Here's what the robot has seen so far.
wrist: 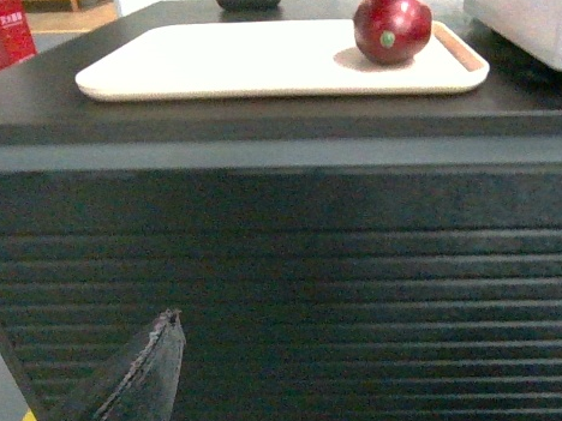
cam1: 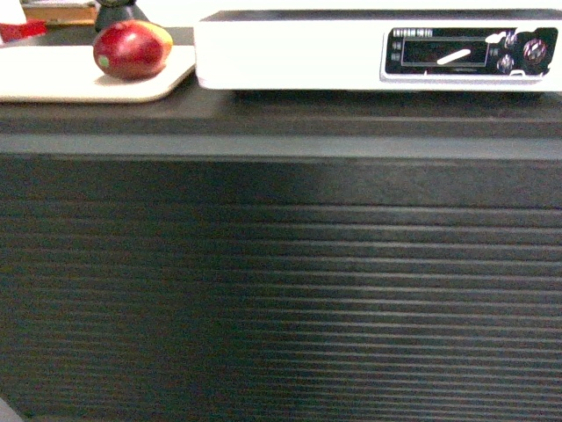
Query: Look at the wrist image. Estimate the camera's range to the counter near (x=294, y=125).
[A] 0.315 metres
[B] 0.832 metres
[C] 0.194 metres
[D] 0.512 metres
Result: [A] 0.315 metres
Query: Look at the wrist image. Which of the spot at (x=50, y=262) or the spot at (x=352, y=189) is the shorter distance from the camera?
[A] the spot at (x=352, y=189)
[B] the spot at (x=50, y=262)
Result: [A] the spot at (x=352, y=189)
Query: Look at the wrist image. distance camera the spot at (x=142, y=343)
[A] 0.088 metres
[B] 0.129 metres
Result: [A] 0.088 metres
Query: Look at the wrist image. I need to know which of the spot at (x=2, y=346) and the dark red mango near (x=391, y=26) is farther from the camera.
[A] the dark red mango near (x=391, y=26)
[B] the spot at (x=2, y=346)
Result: [B] the spot at (x=2, y=346)
